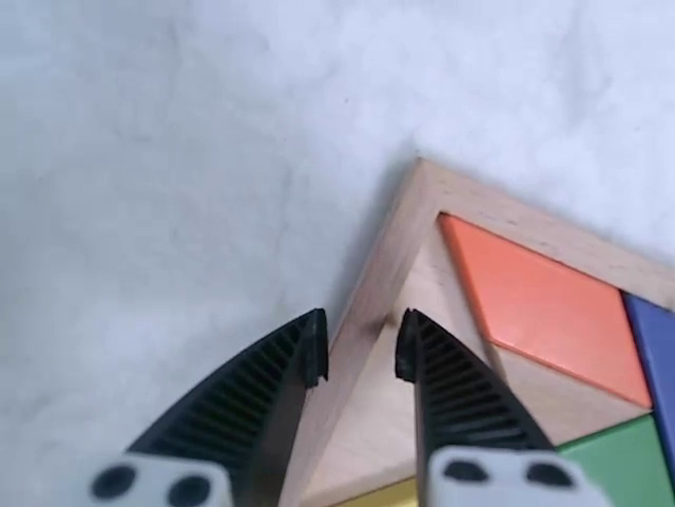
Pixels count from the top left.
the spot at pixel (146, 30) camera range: 11.2 cm
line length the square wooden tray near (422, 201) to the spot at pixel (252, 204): 4.3 cm
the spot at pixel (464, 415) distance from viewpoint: 8.6 cm
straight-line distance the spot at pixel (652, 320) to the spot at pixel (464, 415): 6.4 cm
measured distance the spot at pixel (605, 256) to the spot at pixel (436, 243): 4.1 cm
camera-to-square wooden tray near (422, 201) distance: 11.4 cm
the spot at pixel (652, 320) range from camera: 11.8 cm
